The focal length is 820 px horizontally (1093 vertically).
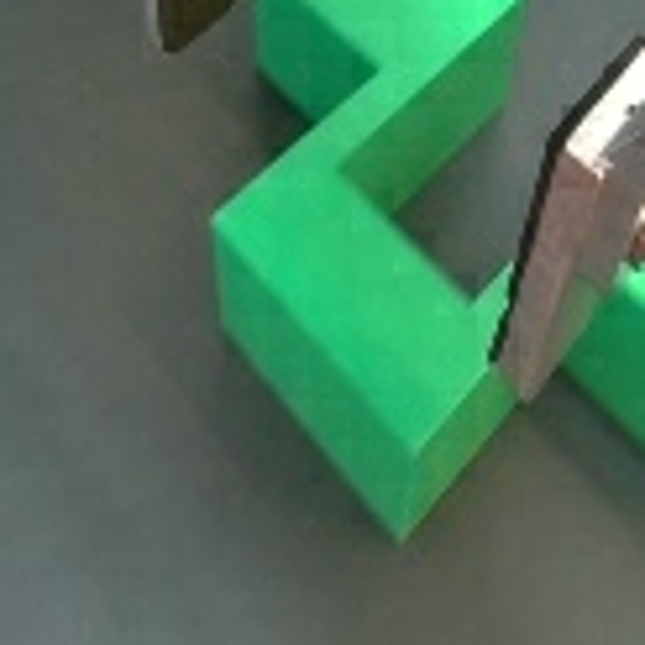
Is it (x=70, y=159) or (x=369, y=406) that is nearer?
(x=369, y=406)

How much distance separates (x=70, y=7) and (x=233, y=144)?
0.235 feet

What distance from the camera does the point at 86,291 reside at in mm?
207

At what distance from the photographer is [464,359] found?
16.5 centimetres

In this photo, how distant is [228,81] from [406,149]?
6.4cm

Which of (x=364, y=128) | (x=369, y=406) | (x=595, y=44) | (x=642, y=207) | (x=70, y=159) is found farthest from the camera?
(x=595, y=44)

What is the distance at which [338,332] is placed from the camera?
0.17 meters

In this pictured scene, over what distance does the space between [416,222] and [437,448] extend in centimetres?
6.9

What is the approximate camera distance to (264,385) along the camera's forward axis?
0.643 ft

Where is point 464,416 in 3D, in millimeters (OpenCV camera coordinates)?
(29, 14, 168)

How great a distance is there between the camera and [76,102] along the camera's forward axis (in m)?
0.24

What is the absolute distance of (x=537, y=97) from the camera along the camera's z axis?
245mm

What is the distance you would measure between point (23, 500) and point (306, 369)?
0.220 ft

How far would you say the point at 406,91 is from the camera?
20.0cm

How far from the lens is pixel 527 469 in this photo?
18.8 cm

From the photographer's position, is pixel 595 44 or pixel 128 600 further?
pixel 595 44

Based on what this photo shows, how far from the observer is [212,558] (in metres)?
0.18

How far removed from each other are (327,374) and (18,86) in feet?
0.43

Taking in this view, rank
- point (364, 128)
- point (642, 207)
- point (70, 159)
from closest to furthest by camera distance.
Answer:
point (642, 207) → point (364, 128) → point (70, 159)

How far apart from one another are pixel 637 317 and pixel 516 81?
0.09m

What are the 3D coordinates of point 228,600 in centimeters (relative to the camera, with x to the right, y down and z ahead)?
(-2.0, 4.4, 17.1)

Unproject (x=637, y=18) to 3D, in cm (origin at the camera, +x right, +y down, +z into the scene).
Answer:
(10.0, -7.2, 26.2)

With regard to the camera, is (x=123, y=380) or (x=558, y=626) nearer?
(x=558, y=626)
